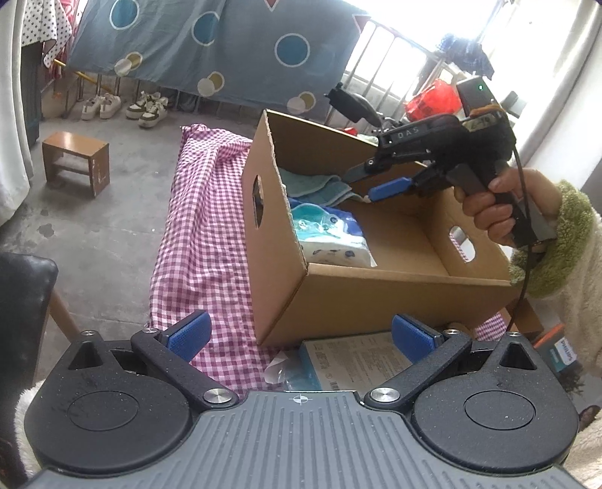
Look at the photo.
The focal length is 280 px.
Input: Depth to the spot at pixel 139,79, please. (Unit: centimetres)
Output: Roughly 126.2cm.
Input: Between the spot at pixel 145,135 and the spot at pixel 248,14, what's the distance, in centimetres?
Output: Roughly 87.9cm.
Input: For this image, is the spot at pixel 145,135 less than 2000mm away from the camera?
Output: Yes.
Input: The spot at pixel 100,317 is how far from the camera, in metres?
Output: Roughly 0.596m.
